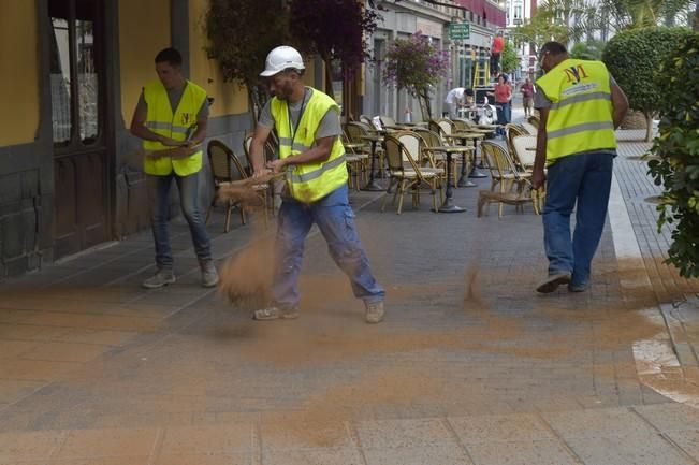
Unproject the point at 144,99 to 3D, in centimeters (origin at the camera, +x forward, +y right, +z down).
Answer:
(855, -156, -101)

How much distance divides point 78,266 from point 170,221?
2.89 meters

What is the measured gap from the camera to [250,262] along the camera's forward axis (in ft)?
25.3

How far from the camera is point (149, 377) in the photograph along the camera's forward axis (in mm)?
6016

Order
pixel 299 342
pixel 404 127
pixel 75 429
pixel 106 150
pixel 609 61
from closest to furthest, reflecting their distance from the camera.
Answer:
pixel 75 429 → pixel 299 342 → pixel 106 150 → pixel 404 127 → pixel 609 61

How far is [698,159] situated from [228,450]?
3.59 m

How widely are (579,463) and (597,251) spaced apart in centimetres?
589

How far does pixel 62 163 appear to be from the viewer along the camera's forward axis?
9883mm

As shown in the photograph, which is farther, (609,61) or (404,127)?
(609,61)

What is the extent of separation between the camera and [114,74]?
1083cm

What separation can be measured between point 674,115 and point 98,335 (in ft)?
12.7

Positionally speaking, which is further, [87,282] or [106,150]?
[106,150]

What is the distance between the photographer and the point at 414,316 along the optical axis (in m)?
7.55

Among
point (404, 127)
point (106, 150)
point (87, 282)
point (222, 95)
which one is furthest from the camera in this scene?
point (404, 127)

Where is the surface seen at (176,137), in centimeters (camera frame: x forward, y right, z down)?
(846, -130, -71)

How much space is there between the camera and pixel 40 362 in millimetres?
6316

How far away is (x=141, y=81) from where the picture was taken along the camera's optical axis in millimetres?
11641

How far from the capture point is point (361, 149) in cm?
1705

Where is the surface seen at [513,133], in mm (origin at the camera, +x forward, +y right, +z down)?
(15359, 2241, -1347)

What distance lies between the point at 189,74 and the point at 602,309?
6922 mm

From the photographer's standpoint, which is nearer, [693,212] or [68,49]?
[693,212]

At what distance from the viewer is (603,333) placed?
6.96 metres

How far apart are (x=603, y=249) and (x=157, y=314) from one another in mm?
4652
